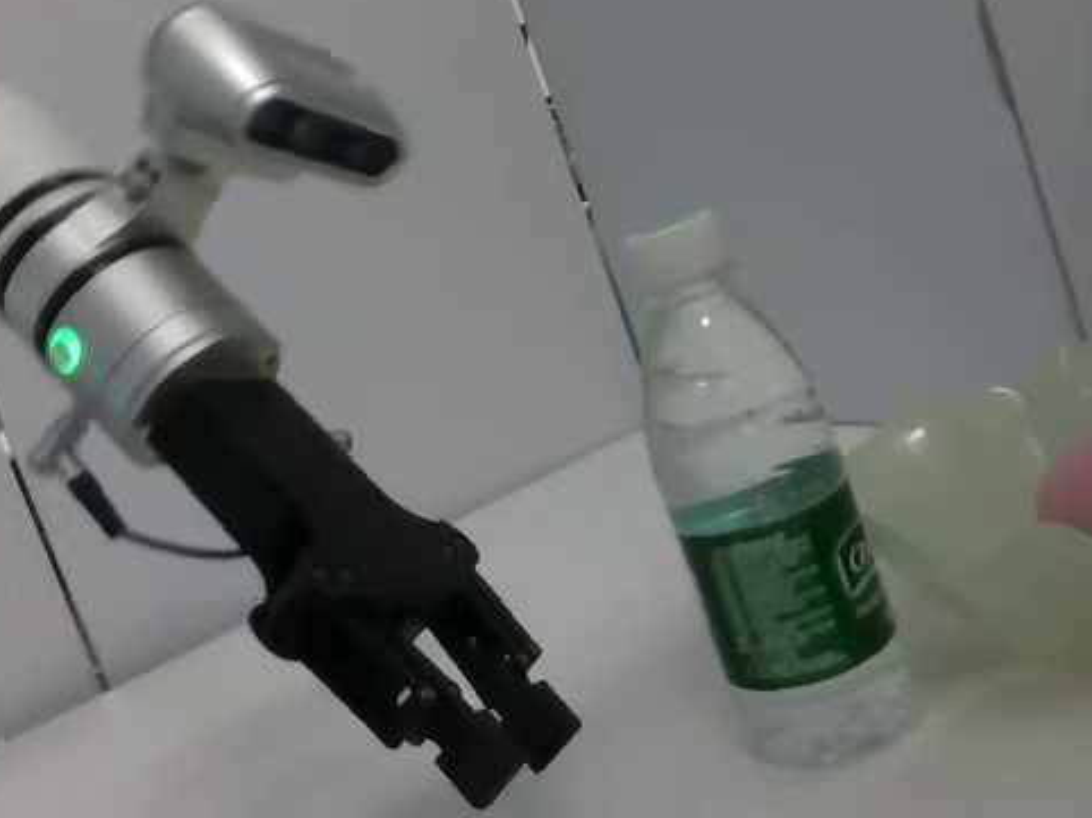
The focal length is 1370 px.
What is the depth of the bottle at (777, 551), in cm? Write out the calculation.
Physical span ≈ 17.6 cm
Edge pixels: (667, 226), (848, 758)
Span in pixels = √((848 - 667)² + (758 - 226)²) = 562 px
Distance = focal length × physical span / span in pixels = 1370 × 17.6 / 562 = 42.9 cm
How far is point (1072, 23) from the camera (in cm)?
58.5
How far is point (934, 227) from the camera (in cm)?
69.5
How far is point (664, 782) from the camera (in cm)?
45.9
